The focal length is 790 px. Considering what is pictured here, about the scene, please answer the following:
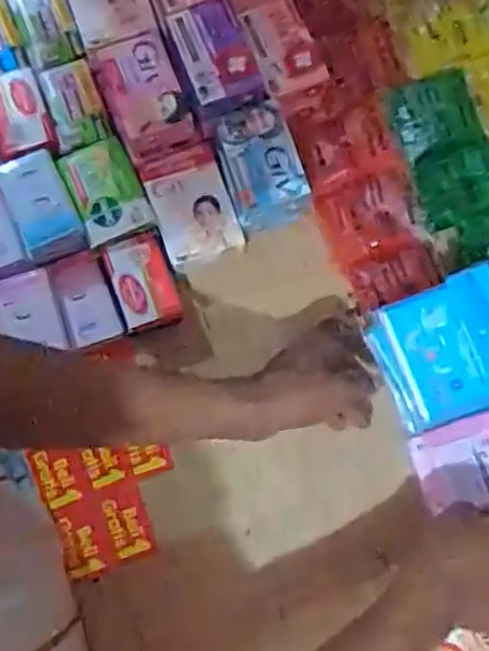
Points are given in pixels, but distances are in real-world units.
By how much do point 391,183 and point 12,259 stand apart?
1.090 feet

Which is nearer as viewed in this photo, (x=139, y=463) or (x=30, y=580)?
(x=30, y=580)

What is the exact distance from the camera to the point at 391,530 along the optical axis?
636mm

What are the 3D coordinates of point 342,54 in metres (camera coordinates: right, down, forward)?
(0.088, -0.244, 0.713)

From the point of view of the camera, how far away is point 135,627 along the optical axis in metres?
0.632

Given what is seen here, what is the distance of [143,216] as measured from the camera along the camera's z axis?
0.655 m

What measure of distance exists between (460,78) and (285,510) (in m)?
0.409

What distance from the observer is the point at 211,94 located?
25.03 inches

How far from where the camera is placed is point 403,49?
0.730m

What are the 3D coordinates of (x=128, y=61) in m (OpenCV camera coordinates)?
(-0.097, -0.222, 0.658)

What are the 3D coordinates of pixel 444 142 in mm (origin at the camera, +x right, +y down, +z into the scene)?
(175, -161, 700)

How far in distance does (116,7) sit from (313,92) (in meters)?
0.187

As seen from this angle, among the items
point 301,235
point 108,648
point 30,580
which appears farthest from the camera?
point 301,235

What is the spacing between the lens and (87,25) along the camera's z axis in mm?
670

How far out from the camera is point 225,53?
640mm

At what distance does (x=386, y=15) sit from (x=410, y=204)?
0.599 feet

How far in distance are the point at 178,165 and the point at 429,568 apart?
0.387 meters

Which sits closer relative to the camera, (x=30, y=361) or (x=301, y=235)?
(x=30, y=361)

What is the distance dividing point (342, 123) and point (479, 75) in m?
0.134

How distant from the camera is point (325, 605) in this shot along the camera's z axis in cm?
63.2

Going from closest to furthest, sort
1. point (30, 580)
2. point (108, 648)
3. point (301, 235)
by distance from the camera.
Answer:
point (30, 580) < point (108, 648) < point (301, 235)

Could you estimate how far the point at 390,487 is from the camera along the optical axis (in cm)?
64.5
